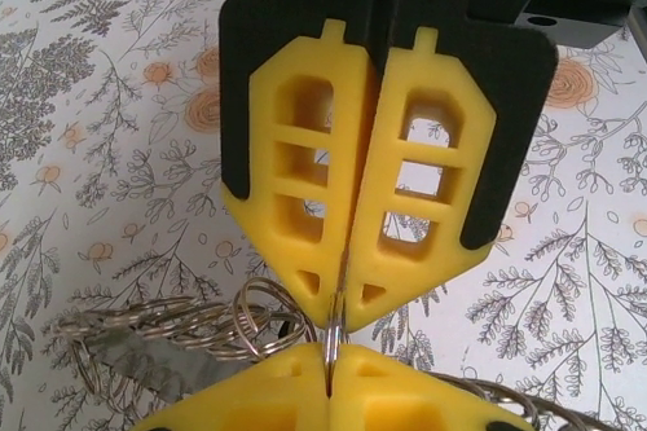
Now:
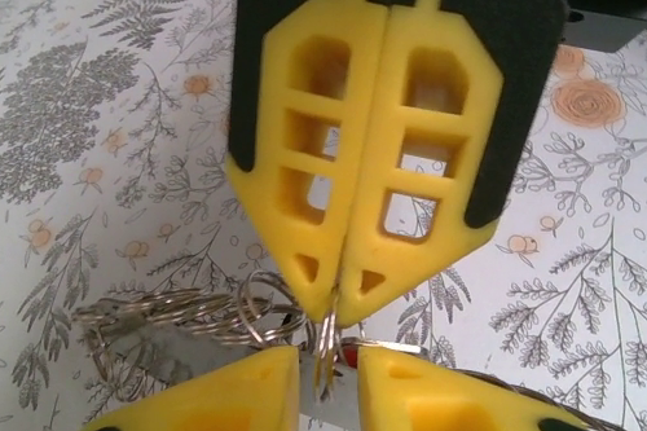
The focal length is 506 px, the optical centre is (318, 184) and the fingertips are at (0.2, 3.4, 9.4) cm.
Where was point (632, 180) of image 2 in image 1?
[605, 161]
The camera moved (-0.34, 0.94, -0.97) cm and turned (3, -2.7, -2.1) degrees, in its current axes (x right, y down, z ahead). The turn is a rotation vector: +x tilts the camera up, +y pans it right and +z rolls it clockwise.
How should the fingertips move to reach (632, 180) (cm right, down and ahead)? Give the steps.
Match in image 1: (605, 161)
Lens distortion: small
Without the rotation = (605, 161) rotated by (-3, 2.7, 2.1) degrees = (637, 199)
Disparity in y = 199 - 180 = 19 px
Pixels from centre = 199 - 184 = 15 px
Depth = (focal length * move down - pixels from centre * move ahead) / disparity = (506 * 0.94 - 15 * (-0.97)) / 19 = (475.64 - (-14.55)) / 19 = 490.19 / 19 = 25.8 cm
Right of the camera ~ 16.2 cm
Down from the camera ~ -0.2 cm
Offset = (right, down, depth) - fingertips = (16.2, -0.2, 25.8) - (0.2, 3.4, 9.4) = (16.0, -3.6, 16.4) cm
Between the fingers? no
